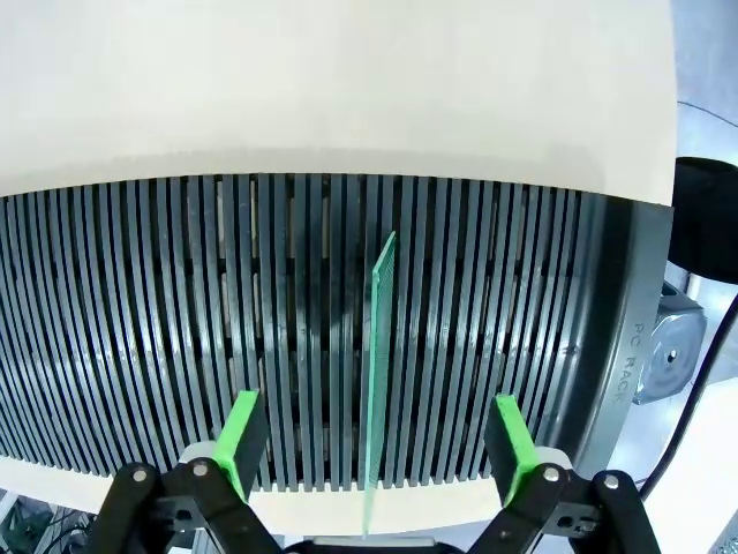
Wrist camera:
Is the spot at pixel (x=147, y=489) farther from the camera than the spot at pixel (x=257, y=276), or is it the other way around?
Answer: the spot at pixel (x=257, y=276)
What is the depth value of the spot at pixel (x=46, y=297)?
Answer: about 17.3 centimeters
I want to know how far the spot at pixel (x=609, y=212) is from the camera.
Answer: about 18.6 centimeters
